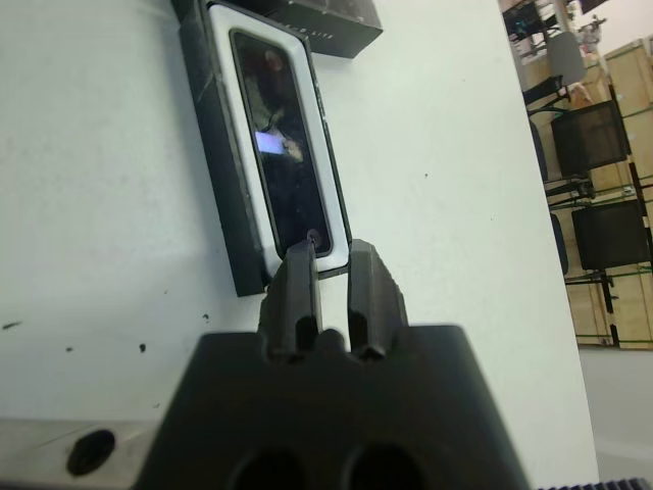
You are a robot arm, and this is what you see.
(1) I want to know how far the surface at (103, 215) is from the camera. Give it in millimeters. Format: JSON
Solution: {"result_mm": 89}
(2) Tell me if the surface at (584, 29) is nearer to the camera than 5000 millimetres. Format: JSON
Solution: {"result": true}
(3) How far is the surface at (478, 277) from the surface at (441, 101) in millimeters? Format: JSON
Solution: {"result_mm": 164}
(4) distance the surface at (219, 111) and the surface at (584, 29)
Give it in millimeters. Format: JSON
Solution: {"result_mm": 3906}
